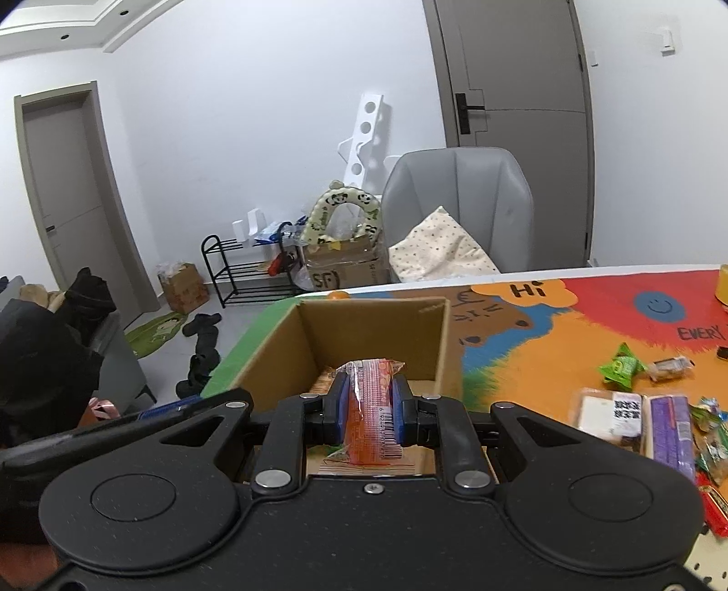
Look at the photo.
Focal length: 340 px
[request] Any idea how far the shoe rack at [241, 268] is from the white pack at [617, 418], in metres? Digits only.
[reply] 2.382
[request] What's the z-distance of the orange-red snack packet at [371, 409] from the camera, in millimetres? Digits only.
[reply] 121
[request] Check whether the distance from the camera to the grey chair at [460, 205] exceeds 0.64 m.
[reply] yep
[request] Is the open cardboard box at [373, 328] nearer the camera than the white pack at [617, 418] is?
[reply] nope
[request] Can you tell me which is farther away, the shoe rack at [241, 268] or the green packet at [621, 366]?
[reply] shoe rack
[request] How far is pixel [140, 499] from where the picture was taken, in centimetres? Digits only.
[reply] 4.2
